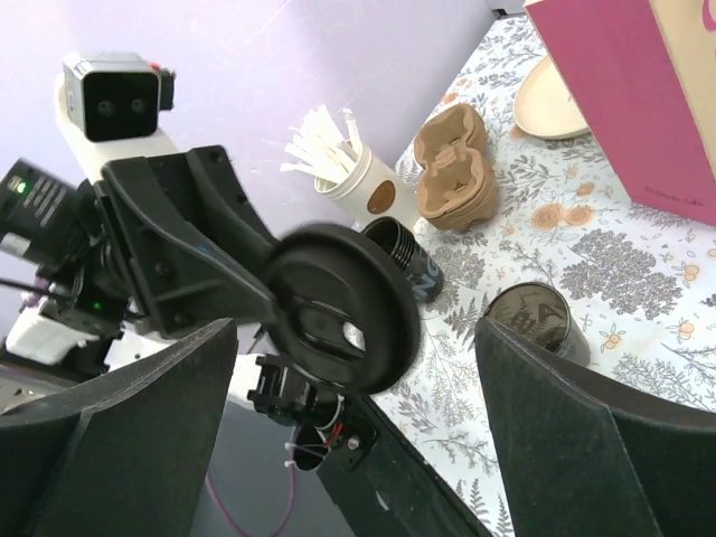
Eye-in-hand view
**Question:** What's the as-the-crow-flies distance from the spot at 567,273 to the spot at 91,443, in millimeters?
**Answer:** 525 mm.

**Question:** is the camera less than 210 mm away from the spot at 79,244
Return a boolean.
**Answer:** False

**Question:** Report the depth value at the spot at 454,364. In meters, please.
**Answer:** 0.558 m.

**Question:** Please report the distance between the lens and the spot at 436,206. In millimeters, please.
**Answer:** 636 mm.

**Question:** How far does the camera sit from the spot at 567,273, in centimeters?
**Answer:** 50.9 cm.

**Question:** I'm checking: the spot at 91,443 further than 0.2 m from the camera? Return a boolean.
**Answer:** False

